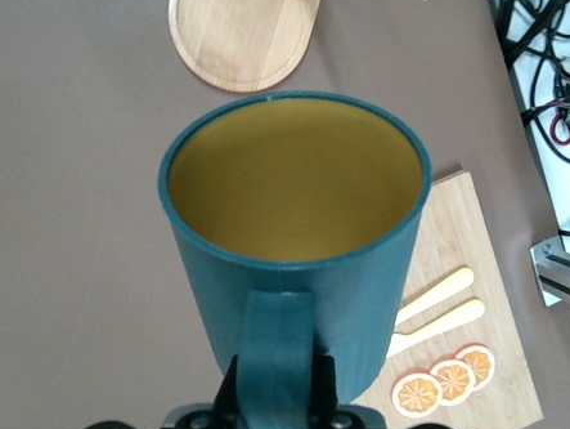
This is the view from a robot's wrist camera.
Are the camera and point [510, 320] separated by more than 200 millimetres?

Yes

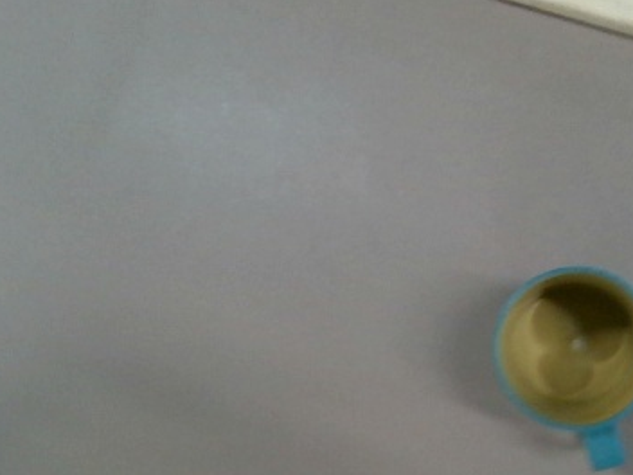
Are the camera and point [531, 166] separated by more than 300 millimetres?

Yes

